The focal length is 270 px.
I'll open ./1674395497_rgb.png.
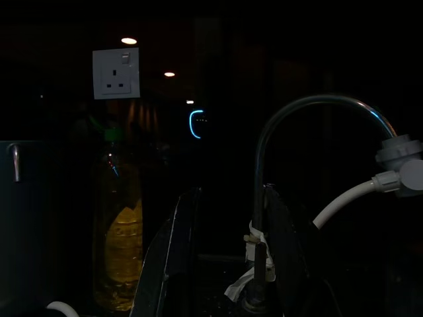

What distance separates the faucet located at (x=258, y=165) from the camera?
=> 36.5 centimetres.
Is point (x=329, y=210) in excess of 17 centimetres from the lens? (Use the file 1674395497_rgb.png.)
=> Yes
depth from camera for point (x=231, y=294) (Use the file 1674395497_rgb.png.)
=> Approximately 33.5 centimetres.
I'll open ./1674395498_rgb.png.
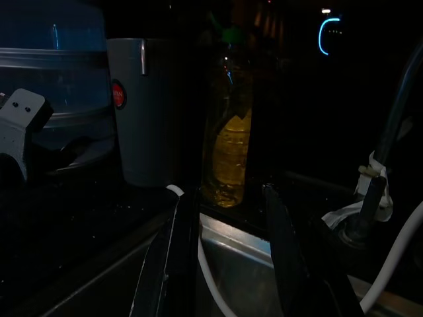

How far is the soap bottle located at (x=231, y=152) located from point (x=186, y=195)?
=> They're about 32.6 centimetres apart.
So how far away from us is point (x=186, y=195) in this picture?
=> Maybe 9.3 centimetres.
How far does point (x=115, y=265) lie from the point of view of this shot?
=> Estimated at 34.5 centimetres.
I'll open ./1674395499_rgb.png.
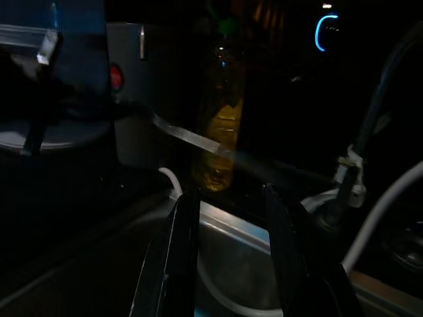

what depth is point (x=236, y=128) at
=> The camera is 41.8 centimetres from point (x=236, y=128).
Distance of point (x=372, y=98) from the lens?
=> Somewhere near 31.5 centimetres.
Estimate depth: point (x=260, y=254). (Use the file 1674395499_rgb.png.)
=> 38.5 centimetres, roughly.
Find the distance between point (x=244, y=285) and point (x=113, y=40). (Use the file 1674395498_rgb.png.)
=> Best guess: 41.7 centimetres.
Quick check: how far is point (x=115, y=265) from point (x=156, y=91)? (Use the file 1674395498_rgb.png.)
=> Best guess: 25.2 centimetres.
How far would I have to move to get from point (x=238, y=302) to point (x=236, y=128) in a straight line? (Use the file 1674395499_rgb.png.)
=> 26.6 centimetres
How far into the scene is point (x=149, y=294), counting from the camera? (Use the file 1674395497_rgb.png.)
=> About 6.2 centimetres from the camera.
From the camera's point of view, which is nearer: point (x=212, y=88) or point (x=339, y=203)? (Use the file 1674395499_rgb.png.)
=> Closer: point (x=339, y=203)
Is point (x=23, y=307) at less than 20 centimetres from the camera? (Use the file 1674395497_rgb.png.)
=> No
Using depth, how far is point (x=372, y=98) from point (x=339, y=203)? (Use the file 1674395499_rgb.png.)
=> Somewhere around 13.0 centimetres.
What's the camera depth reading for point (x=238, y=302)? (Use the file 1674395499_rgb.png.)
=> I'd say 39.9 centimetres.
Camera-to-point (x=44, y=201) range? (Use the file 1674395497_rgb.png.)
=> It's about 37.0 centimetres away.
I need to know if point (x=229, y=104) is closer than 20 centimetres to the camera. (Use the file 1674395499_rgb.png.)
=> No
